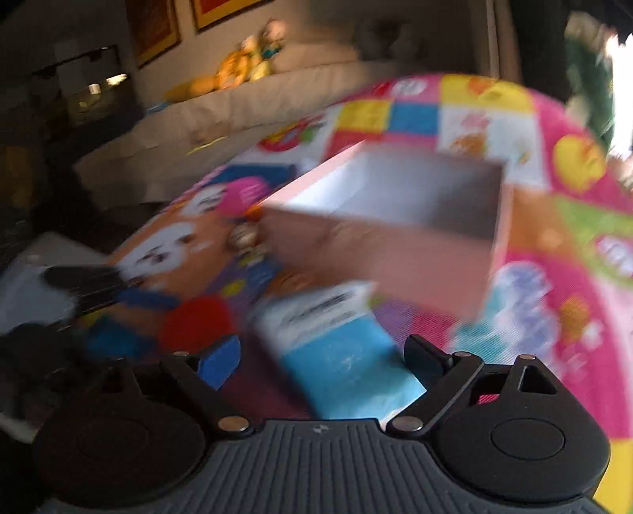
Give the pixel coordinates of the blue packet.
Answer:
[340, 356]

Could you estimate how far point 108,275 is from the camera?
0.704 ft

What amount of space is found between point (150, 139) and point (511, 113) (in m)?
2.406

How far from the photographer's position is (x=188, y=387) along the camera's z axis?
68 mm

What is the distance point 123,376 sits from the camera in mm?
67

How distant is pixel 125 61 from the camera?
182.1 centimetres

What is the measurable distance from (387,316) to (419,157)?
230 millimetres

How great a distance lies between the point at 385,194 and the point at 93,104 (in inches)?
122.25

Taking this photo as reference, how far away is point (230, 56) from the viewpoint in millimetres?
1459

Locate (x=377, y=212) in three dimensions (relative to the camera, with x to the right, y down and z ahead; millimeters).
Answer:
(68, -66, 344)

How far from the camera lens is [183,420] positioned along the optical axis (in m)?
0.054

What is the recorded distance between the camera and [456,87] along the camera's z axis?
0.492 metres

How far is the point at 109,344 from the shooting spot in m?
0.226

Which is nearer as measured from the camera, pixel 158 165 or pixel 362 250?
pixel 362 250

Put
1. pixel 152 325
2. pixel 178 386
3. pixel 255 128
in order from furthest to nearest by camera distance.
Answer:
pixel 255 128, pixel 152 325, pixel 178 386

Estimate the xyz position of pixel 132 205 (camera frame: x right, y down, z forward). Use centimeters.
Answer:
(-106.7, -35.5, 140.9)

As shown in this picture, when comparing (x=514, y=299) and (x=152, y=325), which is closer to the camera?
(x=514, y=299)

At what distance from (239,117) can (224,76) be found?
15.08 inches
